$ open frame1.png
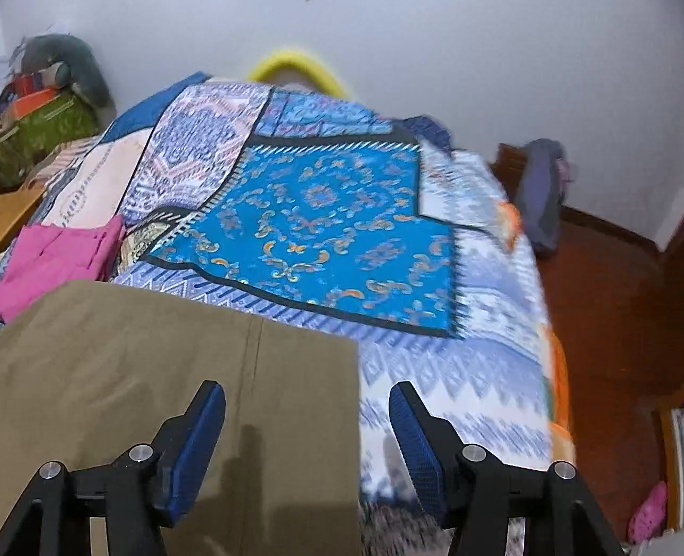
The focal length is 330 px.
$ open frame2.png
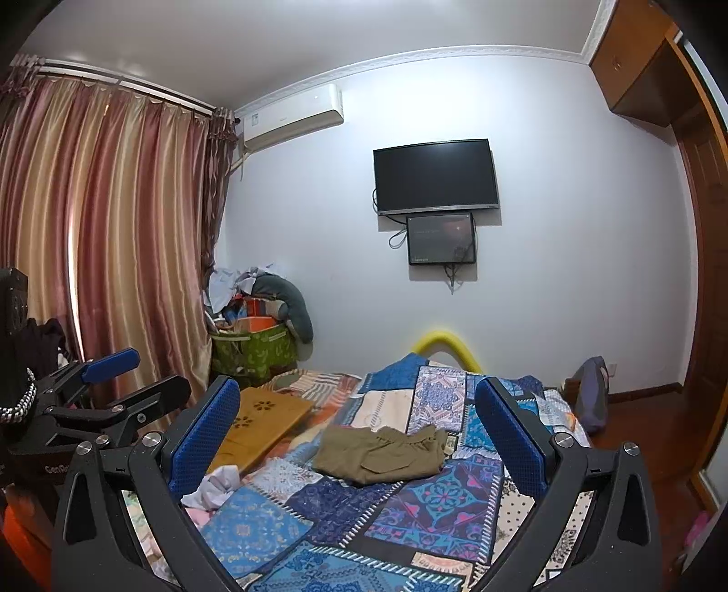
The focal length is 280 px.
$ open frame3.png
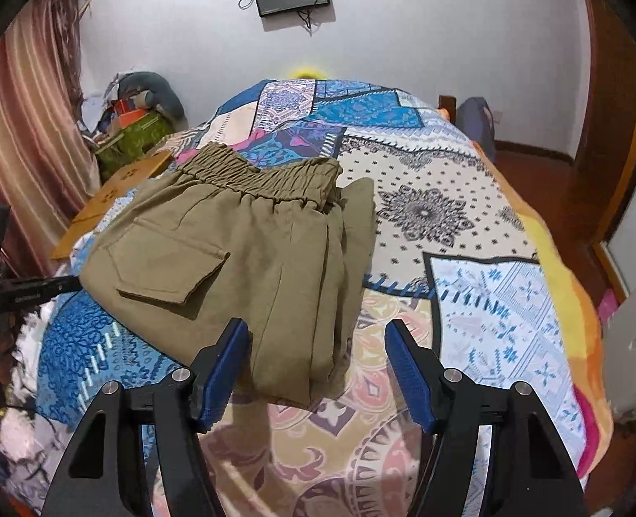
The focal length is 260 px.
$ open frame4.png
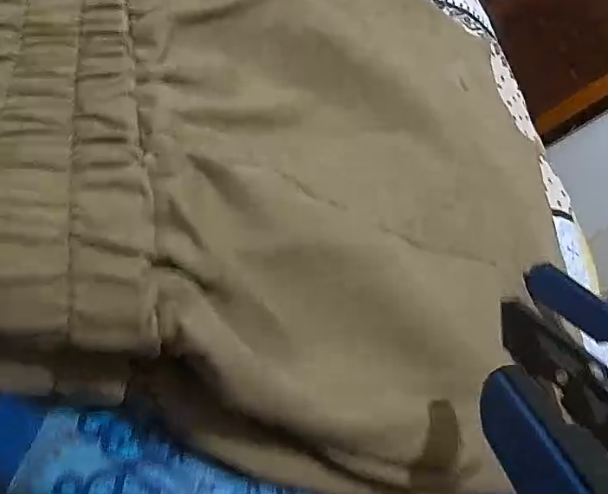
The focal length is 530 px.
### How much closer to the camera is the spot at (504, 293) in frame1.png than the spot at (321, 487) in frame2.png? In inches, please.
9.8

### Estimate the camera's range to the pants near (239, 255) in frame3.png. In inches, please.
5.6

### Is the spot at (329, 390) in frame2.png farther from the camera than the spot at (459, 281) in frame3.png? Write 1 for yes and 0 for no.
1

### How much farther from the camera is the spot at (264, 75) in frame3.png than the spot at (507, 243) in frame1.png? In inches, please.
37.3

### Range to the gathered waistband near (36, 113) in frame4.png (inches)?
3.9

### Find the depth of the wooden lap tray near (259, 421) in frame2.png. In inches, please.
33.7

